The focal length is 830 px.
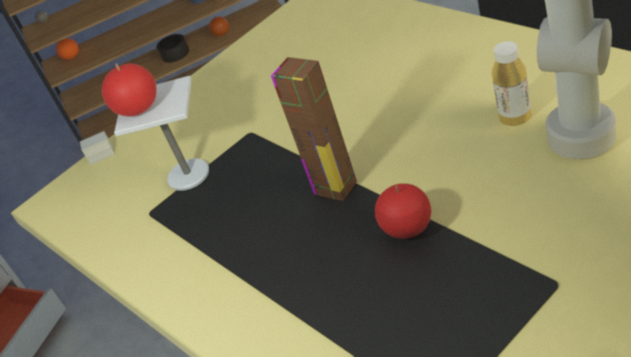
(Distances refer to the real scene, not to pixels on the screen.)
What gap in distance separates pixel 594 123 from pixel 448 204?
0.206 meters

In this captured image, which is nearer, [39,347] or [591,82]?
[591,82]

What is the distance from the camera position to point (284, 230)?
3.585 feet

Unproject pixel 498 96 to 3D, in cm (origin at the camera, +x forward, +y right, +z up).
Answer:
(110.8, 24.4, 11.0)

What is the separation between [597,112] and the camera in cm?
102.6

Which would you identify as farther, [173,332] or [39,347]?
[39,347]

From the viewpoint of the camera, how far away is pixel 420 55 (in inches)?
51.56

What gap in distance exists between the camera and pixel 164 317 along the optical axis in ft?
3.409

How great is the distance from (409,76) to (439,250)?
37.0 cm

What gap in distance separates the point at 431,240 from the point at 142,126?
41.4cm

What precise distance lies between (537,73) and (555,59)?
9.27 inches

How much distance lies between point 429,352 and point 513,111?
1.247ft

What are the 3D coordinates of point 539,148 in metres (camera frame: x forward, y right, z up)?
(1.082, 0.292, 0.039)

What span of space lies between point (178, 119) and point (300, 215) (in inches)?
8.16

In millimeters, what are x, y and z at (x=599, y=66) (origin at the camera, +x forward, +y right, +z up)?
(953, 326, 128)

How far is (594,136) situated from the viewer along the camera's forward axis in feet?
3.353

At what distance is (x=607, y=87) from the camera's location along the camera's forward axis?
1.135m

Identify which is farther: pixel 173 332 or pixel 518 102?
pixel 518 102

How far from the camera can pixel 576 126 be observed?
1.032 metres

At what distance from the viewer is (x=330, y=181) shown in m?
1.089

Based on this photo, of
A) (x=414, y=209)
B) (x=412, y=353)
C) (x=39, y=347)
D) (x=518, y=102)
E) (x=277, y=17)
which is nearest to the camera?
(x=412, y=353)

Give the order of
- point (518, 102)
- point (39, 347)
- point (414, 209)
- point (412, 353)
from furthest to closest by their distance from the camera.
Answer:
point (39, 347)
point (518, 102)
point (414, 209)
point (412, 353)

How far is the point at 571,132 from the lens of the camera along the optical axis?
1036 mm
